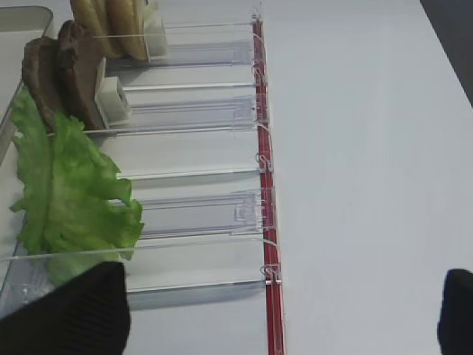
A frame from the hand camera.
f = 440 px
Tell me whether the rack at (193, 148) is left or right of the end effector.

left

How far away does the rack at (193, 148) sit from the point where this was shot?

about 39.7cm

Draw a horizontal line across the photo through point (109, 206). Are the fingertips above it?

no

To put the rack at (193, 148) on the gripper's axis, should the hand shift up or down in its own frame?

down

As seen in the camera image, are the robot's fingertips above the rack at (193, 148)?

no

